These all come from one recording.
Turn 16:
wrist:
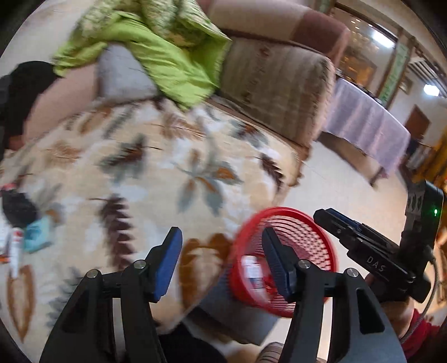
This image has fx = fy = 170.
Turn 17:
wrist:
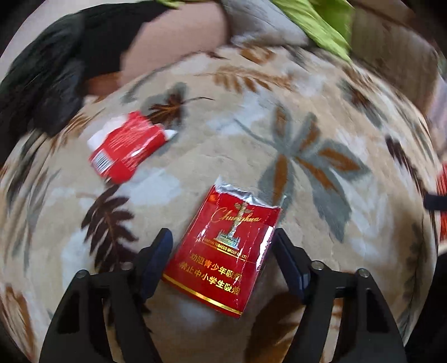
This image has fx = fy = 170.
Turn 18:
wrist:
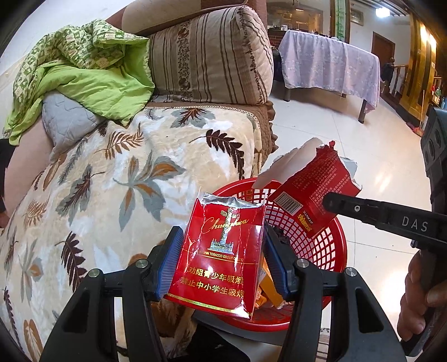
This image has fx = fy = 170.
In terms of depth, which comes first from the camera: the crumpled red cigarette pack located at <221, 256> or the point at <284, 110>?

the crumpled red cigarette pack located at <221, 256>

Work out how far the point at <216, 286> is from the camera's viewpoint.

8.5 cm

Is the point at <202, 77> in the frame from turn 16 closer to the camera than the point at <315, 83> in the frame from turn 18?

yes

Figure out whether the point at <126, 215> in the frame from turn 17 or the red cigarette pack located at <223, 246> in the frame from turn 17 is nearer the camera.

the red cigarette pack located at <223, 246> in the frame from turn 17

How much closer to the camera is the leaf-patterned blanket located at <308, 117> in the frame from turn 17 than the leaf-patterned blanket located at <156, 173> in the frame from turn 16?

13.7 cm

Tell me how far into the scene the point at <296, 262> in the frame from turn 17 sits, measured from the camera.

7.6 cm

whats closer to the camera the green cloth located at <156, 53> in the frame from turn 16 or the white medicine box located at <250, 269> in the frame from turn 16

the white medicine box

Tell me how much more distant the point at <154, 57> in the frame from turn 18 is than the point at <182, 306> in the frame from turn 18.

28.3 cm

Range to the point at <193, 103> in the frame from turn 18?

50.4 cm

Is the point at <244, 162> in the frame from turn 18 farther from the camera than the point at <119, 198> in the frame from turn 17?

yes

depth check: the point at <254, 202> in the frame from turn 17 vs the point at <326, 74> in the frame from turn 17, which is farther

the point at <326, 74> in the frame from turn 17

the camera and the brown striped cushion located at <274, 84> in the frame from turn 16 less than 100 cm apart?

yes

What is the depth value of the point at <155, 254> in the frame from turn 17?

8.2 cm

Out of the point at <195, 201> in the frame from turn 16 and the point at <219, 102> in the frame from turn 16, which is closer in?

the point at <195, 201> in the frame from turn 16

